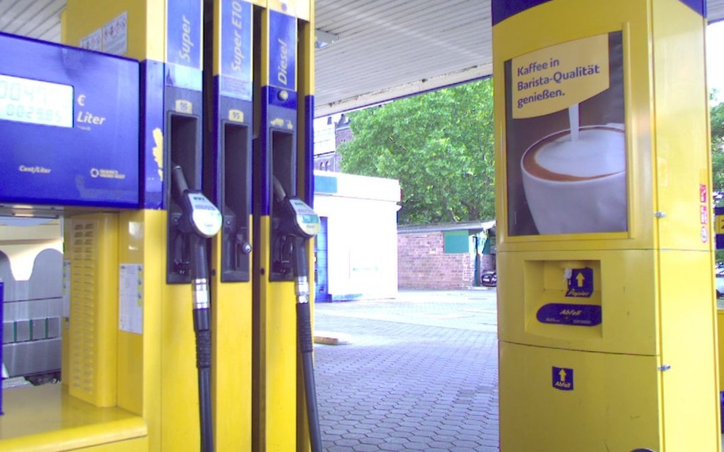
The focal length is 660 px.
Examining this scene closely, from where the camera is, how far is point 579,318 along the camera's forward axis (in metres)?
18.7

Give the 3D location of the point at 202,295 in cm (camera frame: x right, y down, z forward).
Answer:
(-481, 203, 1939)

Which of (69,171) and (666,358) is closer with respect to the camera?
(69,171)

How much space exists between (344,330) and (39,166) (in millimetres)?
12733

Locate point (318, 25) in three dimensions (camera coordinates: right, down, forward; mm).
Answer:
(-117, -511, 1746)

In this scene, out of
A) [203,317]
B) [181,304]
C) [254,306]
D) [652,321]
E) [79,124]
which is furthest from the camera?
[181,304]

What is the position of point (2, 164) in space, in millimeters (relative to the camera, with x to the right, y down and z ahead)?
(-661, -110, 1136)

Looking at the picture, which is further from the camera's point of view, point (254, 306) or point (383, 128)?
point (383, 128)

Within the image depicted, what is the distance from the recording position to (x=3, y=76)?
1.14 metres

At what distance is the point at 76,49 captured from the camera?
1466mm

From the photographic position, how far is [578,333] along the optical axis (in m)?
14.8

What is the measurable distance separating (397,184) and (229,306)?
16.3 metres

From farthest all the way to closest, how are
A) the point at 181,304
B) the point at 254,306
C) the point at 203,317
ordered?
the point at 181,304 → the point at 203,317 → the point at 254,306

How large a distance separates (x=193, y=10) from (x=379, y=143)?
126 ft

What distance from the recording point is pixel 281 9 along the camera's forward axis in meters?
1.63

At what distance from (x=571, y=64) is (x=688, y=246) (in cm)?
110

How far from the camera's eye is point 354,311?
1968cm

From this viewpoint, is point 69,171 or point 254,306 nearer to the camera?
point 69,171

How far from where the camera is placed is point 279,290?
35.2 ft

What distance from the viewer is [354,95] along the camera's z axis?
1393cm

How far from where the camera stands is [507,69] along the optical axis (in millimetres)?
4002

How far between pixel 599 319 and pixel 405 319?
17.6ft

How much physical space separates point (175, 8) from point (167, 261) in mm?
20187
